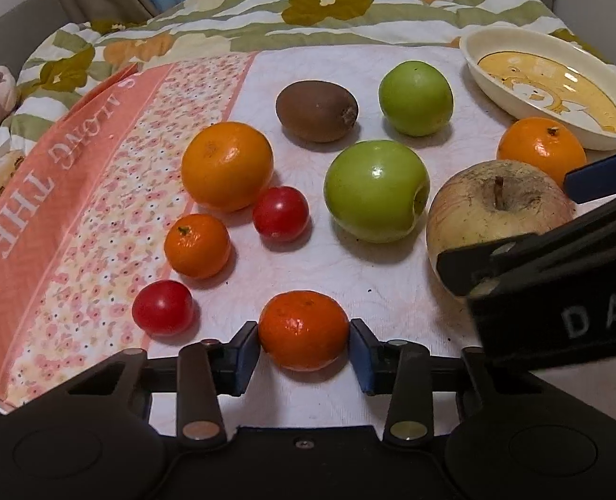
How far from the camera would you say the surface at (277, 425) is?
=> 14.5 centimeters or so.
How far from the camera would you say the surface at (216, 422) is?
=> 6.5 centimeters or so.
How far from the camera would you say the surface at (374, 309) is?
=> 17.2 centimeters or so.
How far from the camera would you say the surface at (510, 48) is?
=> 28.9 centimeters or so.
